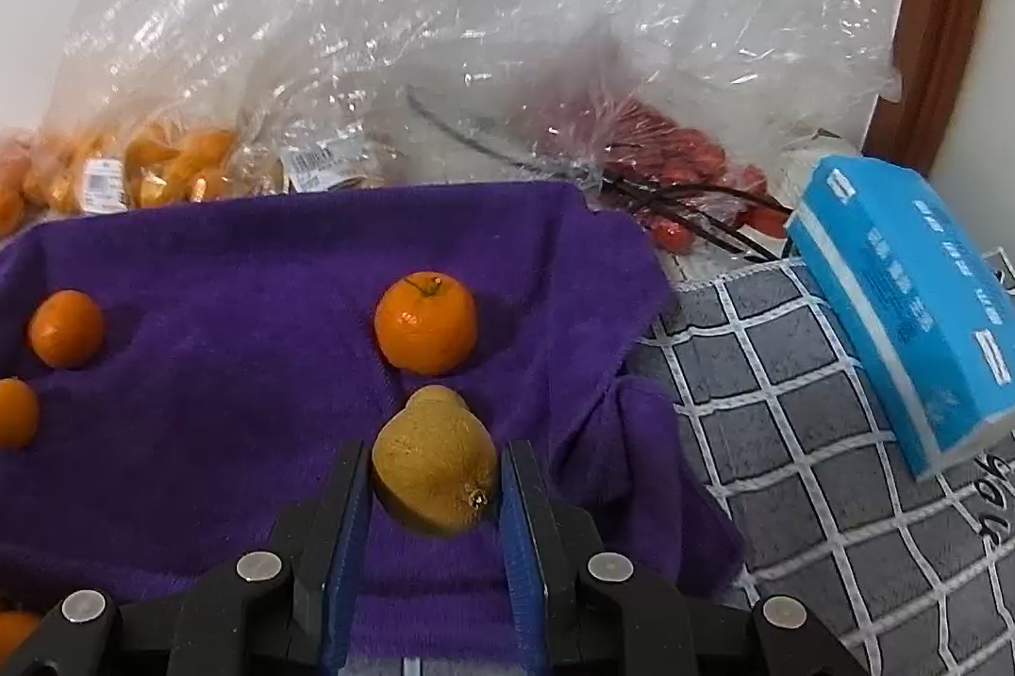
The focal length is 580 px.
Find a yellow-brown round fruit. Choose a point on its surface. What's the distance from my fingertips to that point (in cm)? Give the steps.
Where the fingertips would meet: pixel (439, 470), depth ≈ 12.9 cm
Yellow-brown round fruit: pixel (431, 457), depth ≈ 10.8 cm
Forward = object depth - fingertip depth = 10.8 - 12.9 = -2.1 cm
Right of the fingertips ≈ -0.2 cm
Down from the fingertips ≈ -0.8 cm
Distance = sqrt(forward^2 + right^2 + down^2) = sqrt((-2.1)^2 + (-0.2)^2 + (-0.8)^2) = 2.3 cm
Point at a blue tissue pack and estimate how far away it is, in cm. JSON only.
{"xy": [892, 261], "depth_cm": 19.6}
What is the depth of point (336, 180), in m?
0.319
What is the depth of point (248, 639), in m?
0.063
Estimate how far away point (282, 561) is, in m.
0.078
